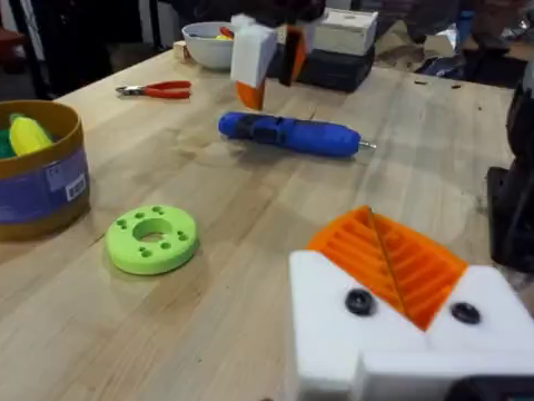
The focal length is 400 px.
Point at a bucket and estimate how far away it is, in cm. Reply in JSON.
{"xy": [20, 195], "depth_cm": 37.4}
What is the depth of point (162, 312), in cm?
34.7
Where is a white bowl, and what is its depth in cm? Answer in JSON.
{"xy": [210, 50], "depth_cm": 80.6}
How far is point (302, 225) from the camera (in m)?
0.45
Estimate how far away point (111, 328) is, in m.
0.33
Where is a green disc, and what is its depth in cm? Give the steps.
Pixel: (160, 223)
Edges: (106, 240), (196, 240)
Apparent size = 196 - 106 = 90 px
Physical size: about 8.6 cm
Depth = focal length * physical size / apparent size = 400 * 8.6 / 90 = 38.2 cm
